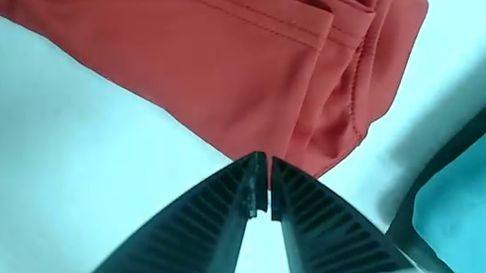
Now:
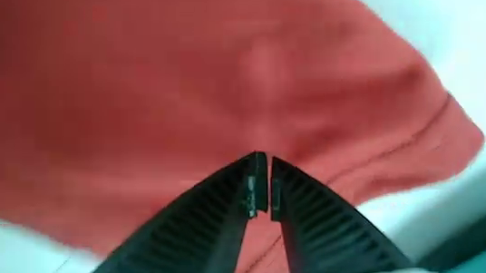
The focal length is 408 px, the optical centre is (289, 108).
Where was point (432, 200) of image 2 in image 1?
[432, 108]
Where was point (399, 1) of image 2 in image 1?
out of view
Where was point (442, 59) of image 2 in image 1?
out of view
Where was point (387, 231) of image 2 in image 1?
[397, 142]
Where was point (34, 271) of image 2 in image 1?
[87, 216]
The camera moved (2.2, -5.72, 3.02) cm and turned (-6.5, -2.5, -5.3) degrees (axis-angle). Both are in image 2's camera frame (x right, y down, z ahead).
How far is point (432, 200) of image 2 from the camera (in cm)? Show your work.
Same point in image 1: (432, 108)
Lens distortion: small
With the camera's turn undone = (432, 108) rotated by (6.5, 2.5, 5.3) degrees = (455, 76)
Shift in y = 76 - 200 = -124 px
Pixels from centre = 76 - 108 = -32 px
Depth = (focal length · move down - pixels from centre · move ahead) / shift = (408 · (-5.72) - (-32) · 3.02) / (-124) = (-2333.76 - (-96.64)) / (-124) = -2237.12 / (-124) = 18.0 cm
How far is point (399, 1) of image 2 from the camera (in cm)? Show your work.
Same point in image 1: out of view, so can't triangulate
Depth ≈ 14.3 cm
